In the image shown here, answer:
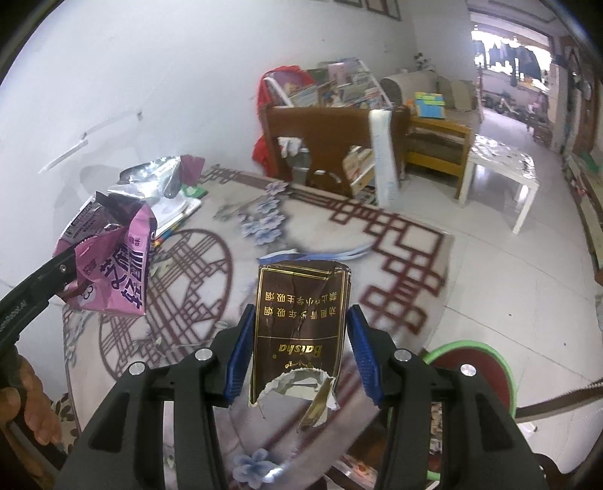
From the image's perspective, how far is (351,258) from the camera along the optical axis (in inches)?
15.72

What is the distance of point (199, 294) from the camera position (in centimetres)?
42.3

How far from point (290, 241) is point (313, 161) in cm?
25.0

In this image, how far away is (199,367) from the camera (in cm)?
6.8

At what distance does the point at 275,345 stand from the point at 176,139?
922mm

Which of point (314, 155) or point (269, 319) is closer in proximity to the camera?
point (269, 319)

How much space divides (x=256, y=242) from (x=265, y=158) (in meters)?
0.73

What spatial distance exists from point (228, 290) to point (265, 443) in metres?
0.28

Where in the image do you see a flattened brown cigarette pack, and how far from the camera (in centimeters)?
(300, 324), 10.8 centimeters

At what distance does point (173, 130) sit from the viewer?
2.298ft

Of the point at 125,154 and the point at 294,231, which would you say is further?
the point at 125,154

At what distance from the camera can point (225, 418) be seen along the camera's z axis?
0.837 feet

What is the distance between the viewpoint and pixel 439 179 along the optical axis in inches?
66.04

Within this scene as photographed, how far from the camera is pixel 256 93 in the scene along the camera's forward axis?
87.9 cm

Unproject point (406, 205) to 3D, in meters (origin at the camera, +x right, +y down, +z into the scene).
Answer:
(0.763, -0.359, 1.543)

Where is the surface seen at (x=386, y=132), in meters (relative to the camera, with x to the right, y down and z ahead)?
(0.158, -0.228, 0.371)

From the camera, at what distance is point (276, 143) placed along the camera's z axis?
24.52 inches

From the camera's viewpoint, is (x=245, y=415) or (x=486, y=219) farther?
(x=486, y=219)
